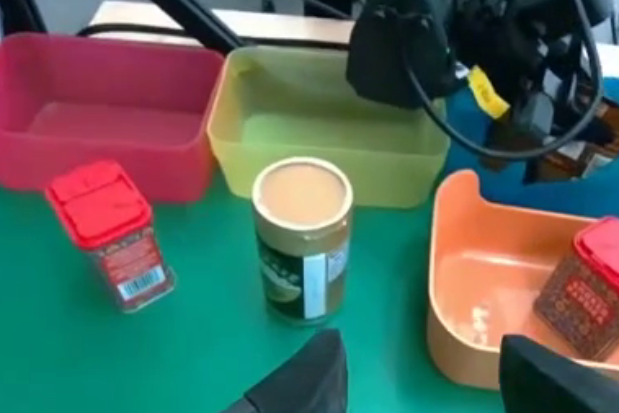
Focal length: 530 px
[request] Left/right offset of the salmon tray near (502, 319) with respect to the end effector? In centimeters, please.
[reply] Looks like 8 cm right.
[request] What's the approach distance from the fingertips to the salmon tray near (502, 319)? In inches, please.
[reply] Estimated 10 in.
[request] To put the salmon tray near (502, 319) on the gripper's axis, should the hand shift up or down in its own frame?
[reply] It's down.
